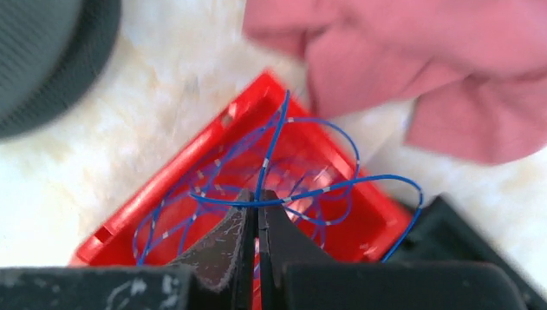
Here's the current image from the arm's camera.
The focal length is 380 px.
quick q: the spot at pixel (290, 14) farther from cam than the spot at pixel (21, 248)?
no
Any idea how far the spot at pixel (345, 14) is from the spot at pixel (78, 50)? Tell me briefly.
Around 6 inches.
What distance separates the spot at pixel (198, 121) from the camera? Tell me briefly.
About 11 inches.
The spot at pixel (345, 14) is how far from the camera? Tell me briefly.
Close to 9 inches.
What is the range offset of the spot at pixel (55, 150) behind the spot at pixel (78, 50)? Tell me briefly.
It's 2 inches deeper.
